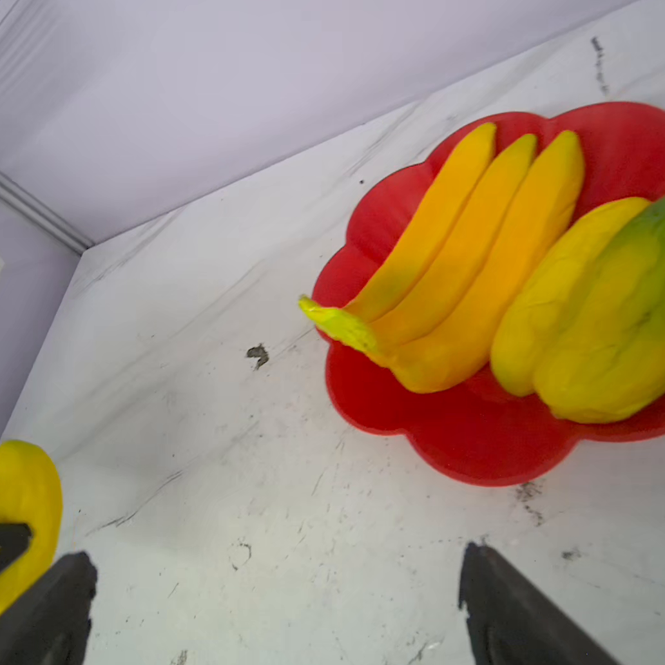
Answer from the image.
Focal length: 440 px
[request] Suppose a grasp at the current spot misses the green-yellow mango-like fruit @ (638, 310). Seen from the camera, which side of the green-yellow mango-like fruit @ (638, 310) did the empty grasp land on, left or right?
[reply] left
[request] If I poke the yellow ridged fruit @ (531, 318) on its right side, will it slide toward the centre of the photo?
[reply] yes
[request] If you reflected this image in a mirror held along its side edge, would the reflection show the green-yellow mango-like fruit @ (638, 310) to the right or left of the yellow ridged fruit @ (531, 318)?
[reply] left
